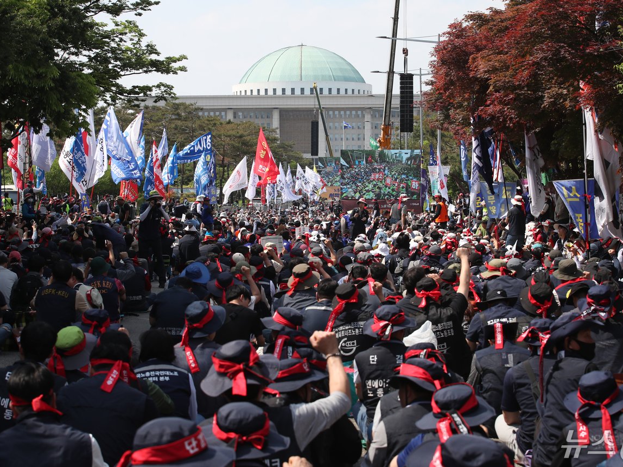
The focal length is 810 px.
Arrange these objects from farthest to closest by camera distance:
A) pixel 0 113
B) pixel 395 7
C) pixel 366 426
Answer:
pixel 395 7, pixel 0 113, pixel 366 426

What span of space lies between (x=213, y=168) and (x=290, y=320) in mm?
26238

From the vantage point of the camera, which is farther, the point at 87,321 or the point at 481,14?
the point at 481,14

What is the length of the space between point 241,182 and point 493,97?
15820 millimetres

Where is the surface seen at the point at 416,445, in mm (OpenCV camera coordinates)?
(537, 1086, 4176)

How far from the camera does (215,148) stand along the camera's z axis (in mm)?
75721

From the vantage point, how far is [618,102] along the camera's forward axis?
1482 centimetres

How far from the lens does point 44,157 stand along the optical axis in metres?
26.8

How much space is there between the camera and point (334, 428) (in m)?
4.74

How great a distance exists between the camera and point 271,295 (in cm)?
1179

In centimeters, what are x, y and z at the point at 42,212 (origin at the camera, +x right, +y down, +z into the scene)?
(-998, -78, 2985)

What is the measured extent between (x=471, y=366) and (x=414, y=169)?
1781 inches

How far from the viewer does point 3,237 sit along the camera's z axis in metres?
15.8

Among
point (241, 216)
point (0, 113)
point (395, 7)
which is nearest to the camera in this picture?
point (0, 113)

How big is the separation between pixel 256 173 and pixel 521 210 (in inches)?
742

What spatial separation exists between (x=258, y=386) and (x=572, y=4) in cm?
1369

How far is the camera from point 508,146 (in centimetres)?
2648

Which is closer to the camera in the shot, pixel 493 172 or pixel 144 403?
pixel 144 403

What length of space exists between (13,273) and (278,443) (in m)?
8.43

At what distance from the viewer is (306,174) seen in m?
59.2

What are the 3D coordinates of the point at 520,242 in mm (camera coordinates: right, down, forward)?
(4329, 180, 16953)

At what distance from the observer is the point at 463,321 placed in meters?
8.53

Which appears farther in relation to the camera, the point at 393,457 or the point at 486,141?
the point at 486,141
